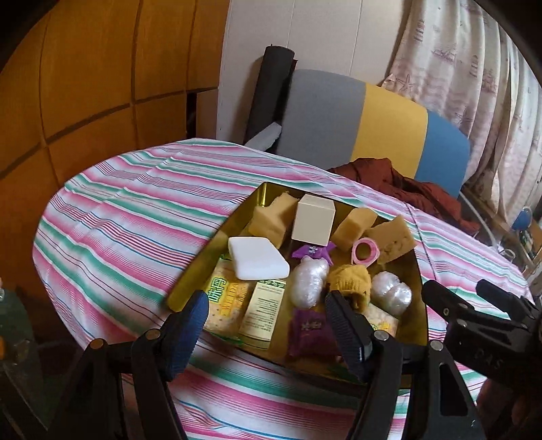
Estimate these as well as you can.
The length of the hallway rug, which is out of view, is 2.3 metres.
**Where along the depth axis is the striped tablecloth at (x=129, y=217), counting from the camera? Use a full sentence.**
The z-distance from the camera to the striped tablecloth at (x=129, y=217) is 13 inches.

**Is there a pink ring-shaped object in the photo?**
Yes, there is a pink ring-shaped object in the photo.

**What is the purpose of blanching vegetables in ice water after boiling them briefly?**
To stop the cooking process

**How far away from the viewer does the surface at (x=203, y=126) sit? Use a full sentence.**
From the viewpoint of this photo, the surface at (x=203, y=126) is 43 inches away.

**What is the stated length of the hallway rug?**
The stated length of the hallway rug is 2.3 metres.

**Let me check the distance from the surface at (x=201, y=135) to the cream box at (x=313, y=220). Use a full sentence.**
The direct distance between the surface at (x=201, y=135) and the cream box at (x=313, y=220) works out to 44 inches.

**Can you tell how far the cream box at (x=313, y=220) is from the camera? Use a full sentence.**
The estimated depth of the cream box at (x=313, y=220) from the camera is 10 inches.

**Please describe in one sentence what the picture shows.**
A wooden box divided into compartments and filled with assorted small items rests on a striped cloth, with black gripper parts visible at the lower edge and a curtain in the background.

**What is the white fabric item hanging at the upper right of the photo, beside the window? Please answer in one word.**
Curtain

